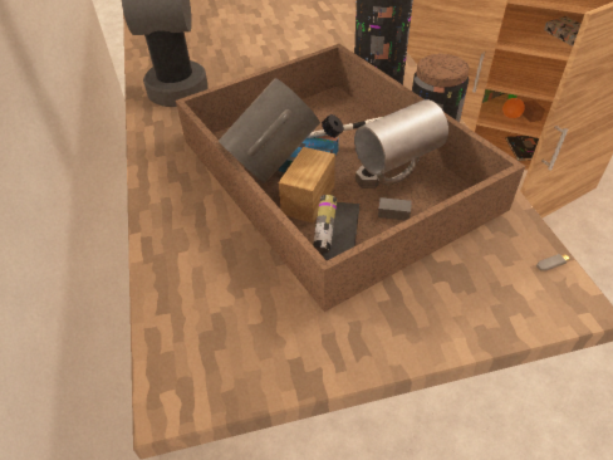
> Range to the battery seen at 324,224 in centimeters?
61.9 cm.
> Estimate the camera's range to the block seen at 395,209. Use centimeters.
67.9 cm.
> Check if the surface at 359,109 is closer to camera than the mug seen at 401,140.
No.
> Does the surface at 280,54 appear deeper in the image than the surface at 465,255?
Yes.
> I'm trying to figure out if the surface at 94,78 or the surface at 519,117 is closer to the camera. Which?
The surface at 94,78.
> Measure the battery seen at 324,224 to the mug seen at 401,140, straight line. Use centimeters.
15.1 cm.
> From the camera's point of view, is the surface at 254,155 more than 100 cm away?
No.
